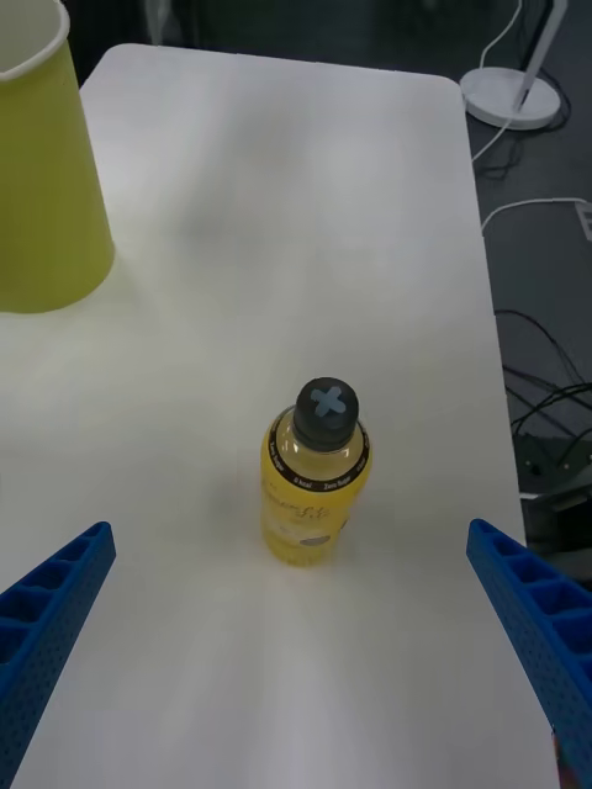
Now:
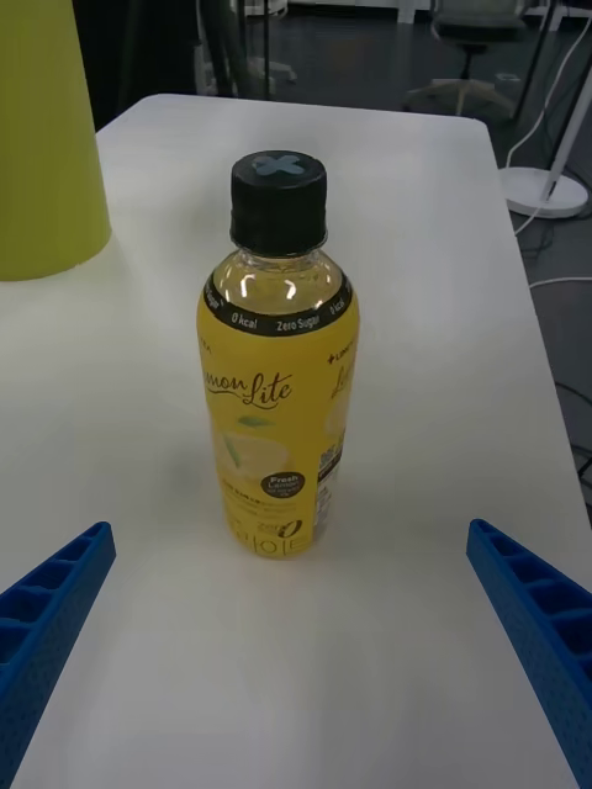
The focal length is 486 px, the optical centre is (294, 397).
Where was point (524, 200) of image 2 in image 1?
[496, 109]
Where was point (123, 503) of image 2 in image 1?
[182, 530]
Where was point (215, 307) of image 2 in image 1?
[280, 469]
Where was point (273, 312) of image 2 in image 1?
[321, 479]
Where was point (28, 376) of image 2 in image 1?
[78, 417]
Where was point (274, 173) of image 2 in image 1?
[326, 413]
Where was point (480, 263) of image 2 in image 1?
[451, 273]
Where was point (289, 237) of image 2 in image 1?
[335, 445]
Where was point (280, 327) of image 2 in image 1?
[326, 487]
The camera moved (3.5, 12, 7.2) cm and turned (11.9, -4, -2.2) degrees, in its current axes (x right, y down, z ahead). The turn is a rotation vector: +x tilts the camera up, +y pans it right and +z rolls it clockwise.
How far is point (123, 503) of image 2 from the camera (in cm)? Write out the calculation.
In image 1: (182, 530)
Lens distortion: small
Without the rotation = (182, 530) rotated by (-11.9, 4, 2.2) degrees = (202, 640)
Parallax in y = 640 − 503 = 137 px
Pixels from centre = 640 − 397 = 243 px
Depth = (focal length × move down − pixels from centre × move ahead) ÷ parallax = (486 × 12 − 243 × 7.2) ÷ 137 = (5832 − 1749.6) ÷ 137 = 4082.4 ÷ 137 = 29.8 cm
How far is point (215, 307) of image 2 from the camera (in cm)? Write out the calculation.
In image 1: (280, 469)
Lens distortion: small
Without the rotation = (280, 469) rotated by (-11.9, 4, 2.2) degrees = (309, 577)
Parallax in y = 577 − 307 = 270 px
Pixels from centre = 577 − 397 = 180 px
Depth = (focal length × move down − pixels from centre × move ahead) ÷ parallax = (486 × 12 − 180 × 7.2) ÷ 270 = (5832 − 1296) ÷ 270 = 4536 ÷ 270 = 16.8 cm
